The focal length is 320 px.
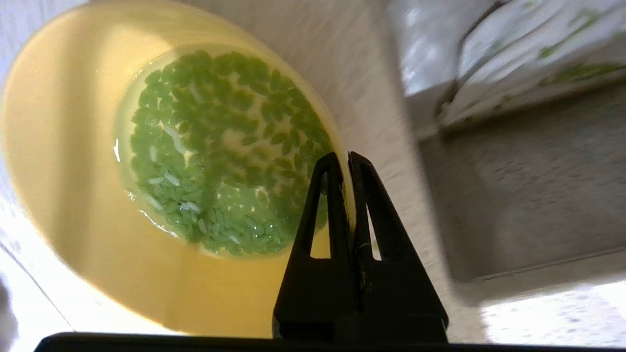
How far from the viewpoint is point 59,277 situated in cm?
20.4

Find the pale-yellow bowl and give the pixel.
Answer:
(64, 161)

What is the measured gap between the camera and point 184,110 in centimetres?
15.3

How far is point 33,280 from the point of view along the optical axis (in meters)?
0.20

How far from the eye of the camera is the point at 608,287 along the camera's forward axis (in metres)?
0.17

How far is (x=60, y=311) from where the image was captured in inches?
8.40

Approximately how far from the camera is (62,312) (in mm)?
214

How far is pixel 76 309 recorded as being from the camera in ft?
0.70
